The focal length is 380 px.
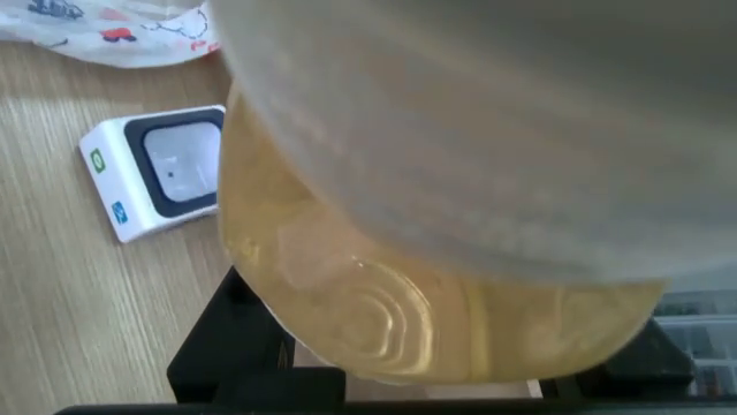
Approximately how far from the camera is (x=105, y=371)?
30.0 centimetres

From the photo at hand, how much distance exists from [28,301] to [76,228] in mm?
61

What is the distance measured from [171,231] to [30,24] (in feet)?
0.619

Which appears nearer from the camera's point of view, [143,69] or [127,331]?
[127,331]

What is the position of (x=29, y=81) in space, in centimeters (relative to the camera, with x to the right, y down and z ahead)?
(-27.5, -10.2, 30.3)

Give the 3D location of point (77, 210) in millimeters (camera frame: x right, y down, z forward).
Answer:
(-240, 3, 309)

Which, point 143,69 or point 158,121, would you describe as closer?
point 158,121

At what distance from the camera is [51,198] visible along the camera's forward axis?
0.297m

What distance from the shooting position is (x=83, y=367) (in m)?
0.289

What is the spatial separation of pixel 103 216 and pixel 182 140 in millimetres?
94

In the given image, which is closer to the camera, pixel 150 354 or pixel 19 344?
pixel 19 344

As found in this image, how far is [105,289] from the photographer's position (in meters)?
0.312

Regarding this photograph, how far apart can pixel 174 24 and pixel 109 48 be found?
0.081m

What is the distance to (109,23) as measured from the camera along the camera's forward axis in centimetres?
33.5

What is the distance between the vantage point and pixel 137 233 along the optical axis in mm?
307

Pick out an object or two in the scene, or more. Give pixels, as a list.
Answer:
- bottle (438,287)

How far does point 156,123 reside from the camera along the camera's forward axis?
315mm

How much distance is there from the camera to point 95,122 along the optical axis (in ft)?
1.092
